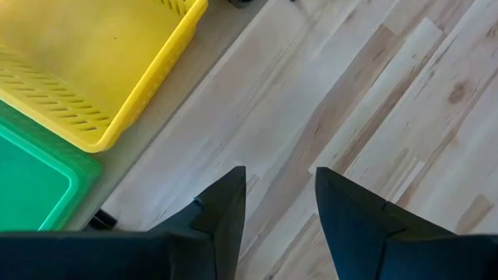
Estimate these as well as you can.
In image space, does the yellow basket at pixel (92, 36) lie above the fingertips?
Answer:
Yes.
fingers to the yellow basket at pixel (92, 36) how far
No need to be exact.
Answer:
That's about 8 in.
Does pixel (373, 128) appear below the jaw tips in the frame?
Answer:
No.
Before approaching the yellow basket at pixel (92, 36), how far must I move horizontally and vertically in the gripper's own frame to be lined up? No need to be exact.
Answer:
You'd move 6 in to the left and 2 in up.
